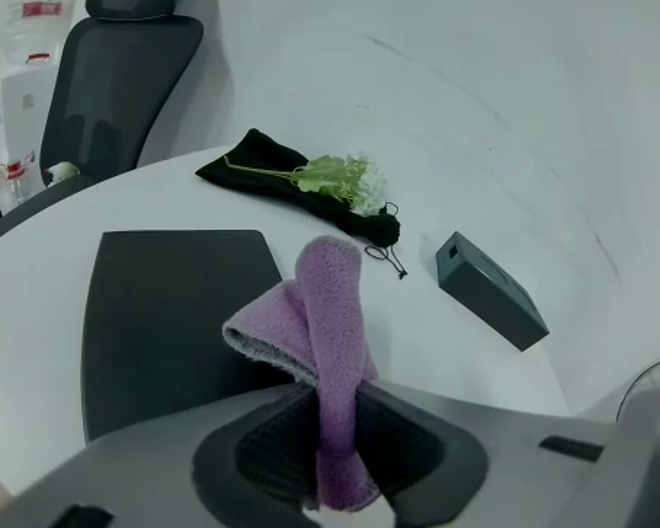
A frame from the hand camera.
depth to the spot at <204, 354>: 0.121m.
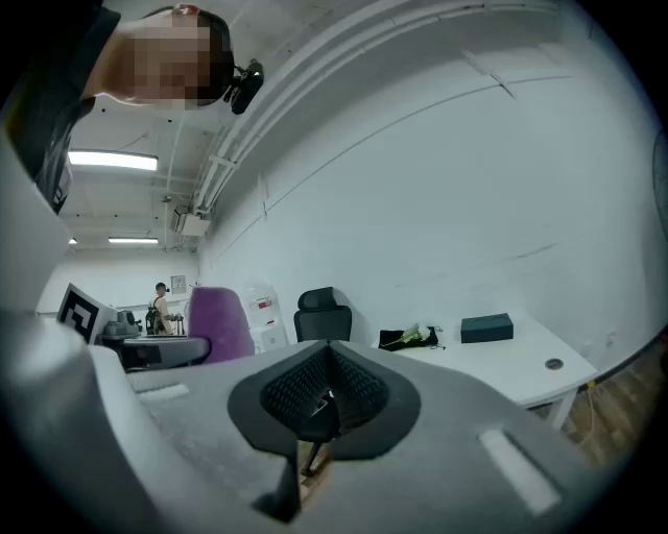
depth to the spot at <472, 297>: 0.709m.
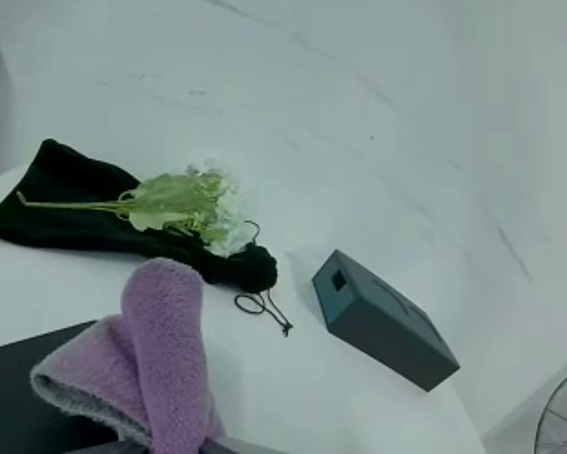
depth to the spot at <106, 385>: 0.072m.
